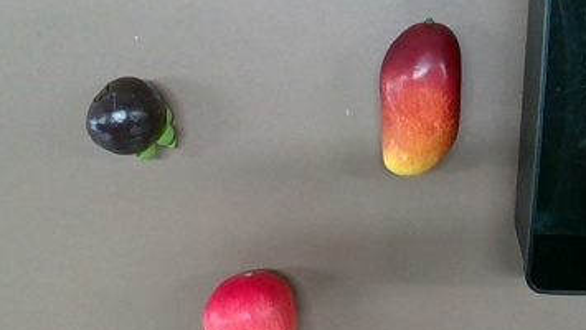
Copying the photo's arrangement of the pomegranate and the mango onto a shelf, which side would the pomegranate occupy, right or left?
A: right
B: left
B

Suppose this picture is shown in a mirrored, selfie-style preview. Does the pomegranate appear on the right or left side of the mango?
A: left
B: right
B

